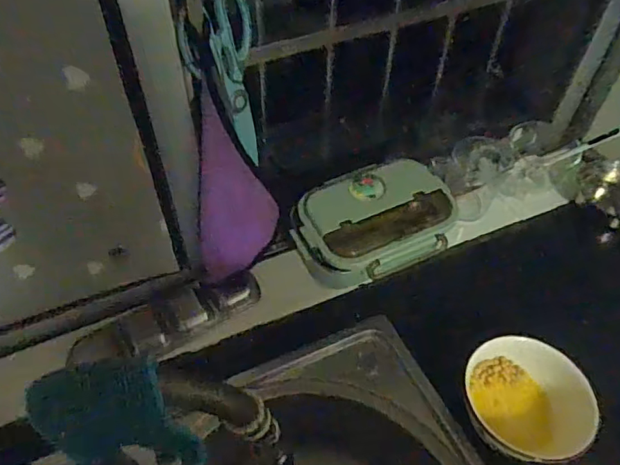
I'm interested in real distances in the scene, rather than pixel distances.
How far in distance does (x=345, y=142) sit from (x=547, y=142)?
38.1cm

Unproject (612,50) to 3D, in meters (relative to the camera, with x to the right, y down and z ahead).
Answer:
(0.473, -0.286, 0.816)

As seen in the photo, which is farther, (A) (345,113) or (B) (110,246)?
(A) (345,113)

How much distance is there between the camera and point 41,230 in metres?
0.542

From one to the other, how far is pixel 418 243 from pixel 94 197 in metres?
0.417

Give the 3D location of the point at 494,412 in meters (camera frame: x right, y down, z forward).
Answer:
(0.211, 0.207, 0.591)

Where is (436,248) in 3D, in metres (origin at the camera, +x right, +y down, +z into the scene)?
(0.173, 0.022, 0.699)

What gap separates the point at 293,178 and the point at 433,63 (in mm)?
306

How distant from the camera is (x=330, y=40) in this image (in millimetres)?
731

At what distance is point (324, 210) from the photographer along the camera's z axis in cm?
70.6

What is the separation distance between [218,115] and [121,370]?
35.1 cm

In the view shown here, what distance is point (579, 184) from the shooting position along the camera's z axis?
834 millimetres

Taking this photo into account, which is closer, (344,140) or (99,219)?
(99,219)

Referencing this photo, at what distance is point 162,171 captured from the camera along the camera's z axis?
1.852 feet

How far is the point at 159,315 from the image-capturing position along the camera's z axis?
65.7 cm

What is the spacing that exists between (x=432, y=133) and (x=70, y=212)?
630 mm

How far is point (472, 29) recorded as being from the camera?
0.854m

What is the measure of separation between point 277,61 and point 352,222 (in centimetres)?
25.2

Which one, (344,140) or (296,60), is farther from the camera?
(344,140)

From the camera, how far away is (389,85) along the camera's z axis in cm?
81.9

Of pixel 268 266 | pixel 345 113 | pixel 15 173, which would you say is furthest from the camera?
pixel 345 113

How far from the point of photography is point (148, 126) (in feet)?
1.623

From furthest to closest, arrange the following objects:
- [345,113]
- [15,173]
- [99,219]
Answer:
1. [345,113]
2. [99,219]
3. [15,173]
